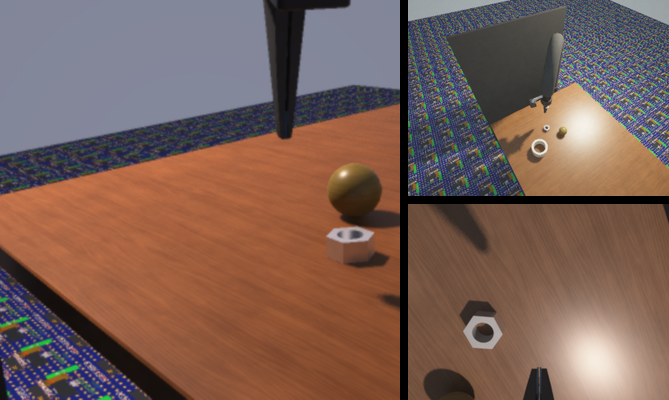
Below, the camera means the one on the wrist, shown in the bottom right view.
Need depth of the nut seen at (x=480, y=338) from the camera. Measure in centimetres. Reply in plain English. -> From the lens, the nut seen at (x=480, y=338) is about 23.2 centimeters away.
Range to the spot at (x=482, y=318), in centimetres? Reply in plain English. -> The camera sees the spot at (x=482, y=318) at a depth of 21.7 centimeters.
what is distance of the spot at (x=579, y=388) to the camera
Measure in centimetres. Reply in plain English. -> The z-distance from the camera to the spot at (x=579, y=388) is 26.6 centimeters.
